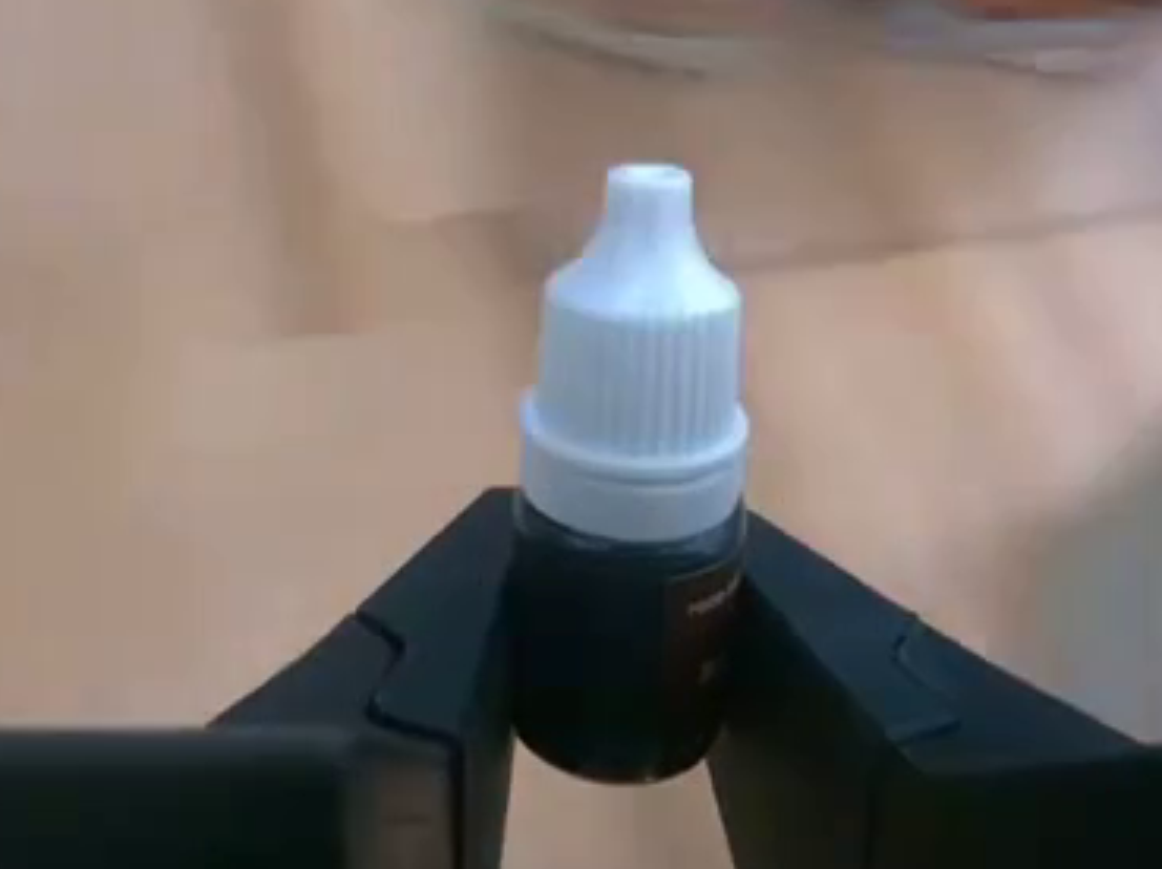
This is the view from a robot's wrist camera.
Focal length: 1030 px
Determine the physical width of the dark white-capped bottle. Give it in metres. A rough figure will do.
0.02 m.
What's the real length of the dark white-capped bottle, longest dimension?
a: 0.07 m b: 0.03 m c: 0.11 m d: 0.05 m
d
